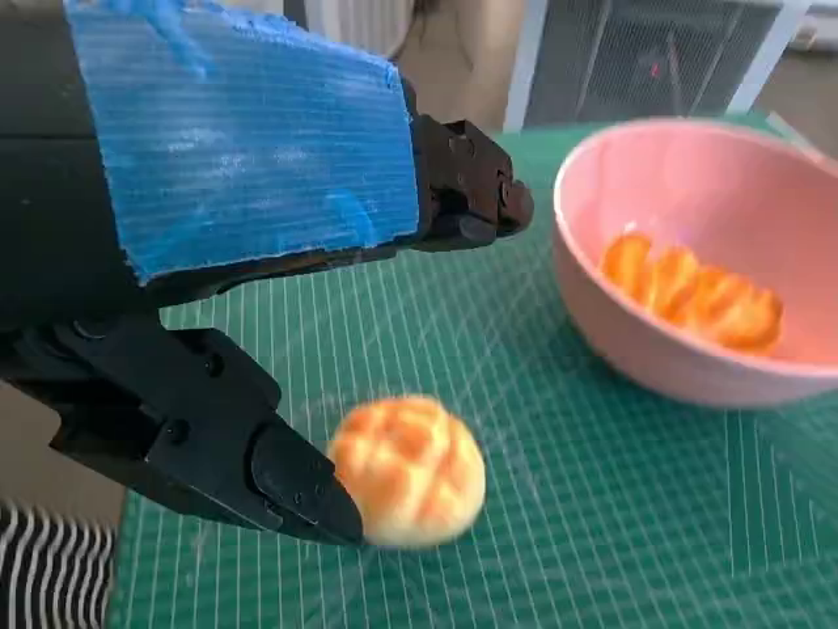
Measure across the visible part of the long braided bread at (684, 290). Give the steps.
True size: about 9.9 cm
Edges: (605, 250), (778, 337)
Apparent size = sqrt((778 - 605)^2 + (337 - 250)^2) = 194 px
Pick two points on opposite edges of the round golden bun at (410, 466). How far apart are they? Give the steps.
True size: about 7.4 cm
Edges: (379, 399), (445, 541)
Apparent size = sqrt((445 - 379)^2 + (541 - 399)^2) = 157 px
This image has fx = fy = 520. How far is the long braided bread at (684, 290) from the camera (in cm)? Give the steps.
Distance from the camera = focal length * true size / apparent size = 520 * 9.9 / 194 = 26.5 cm
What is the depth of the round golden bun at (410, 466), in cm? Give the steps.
Distance from the camera = focal length * true size / apparent size = 520 * 7.4 / 157 = 24.5 cm
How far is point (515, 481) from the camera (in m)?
0.276
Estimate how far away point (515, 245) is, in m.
0.390
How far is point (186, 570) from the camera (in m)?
0.243
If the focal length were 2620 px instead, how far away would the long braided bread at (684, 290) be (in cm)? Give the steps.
Distance from the camera = focal length * true size / apparent size = 2620 * 9.9 / 194 = 133.7 cm
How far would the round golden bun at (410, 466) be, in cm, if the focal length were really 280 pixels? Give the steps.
Distance from the camera = focal length * true size / apparent size = 280 * 7.4 / 157 = 13.2 cm
